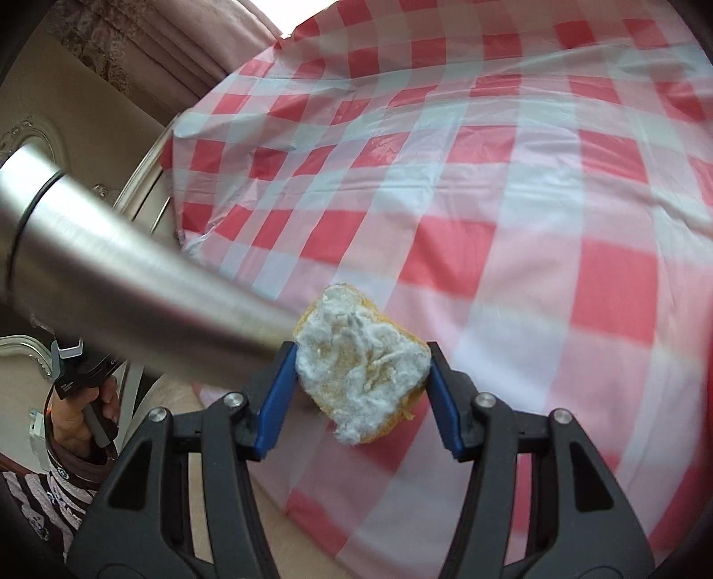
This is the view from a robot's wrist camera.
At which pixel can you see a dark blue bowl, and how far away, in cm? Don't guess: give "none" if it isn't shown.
none

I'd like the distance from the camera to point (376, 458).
Approximately 12.8 cm.

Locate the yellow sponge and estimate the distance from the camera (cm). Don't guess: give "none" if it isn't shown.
(361, 365), 10.3 cm

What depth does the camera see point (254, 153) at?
It's roughly 37.9 cm from the lens.

